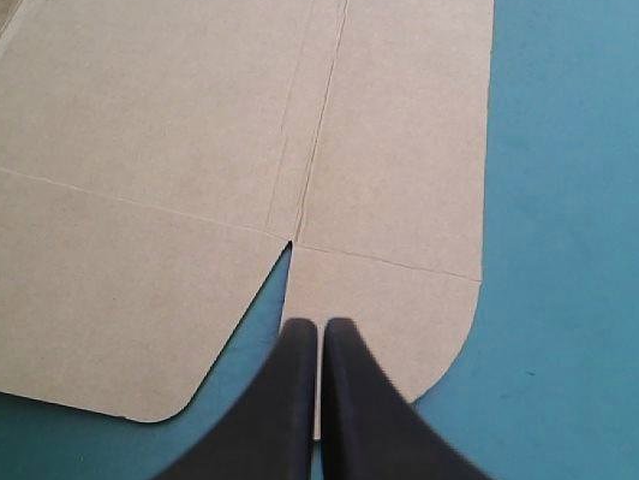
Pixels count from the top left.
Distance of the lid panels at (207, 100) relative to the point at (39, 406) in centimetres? 17.9 centimeters
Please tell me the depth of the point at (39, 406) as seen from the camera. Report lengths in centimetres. 26.2 centimeters
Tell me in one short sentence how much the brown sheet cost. The photo can't show what it cost.
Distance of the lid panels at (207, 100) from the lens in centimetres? 33.9 centimeters
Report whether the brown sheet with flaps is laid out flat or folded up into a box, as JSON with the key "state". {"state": "laid out flat"}
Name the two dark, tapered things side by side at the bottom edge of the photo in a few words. The gripper's fingers
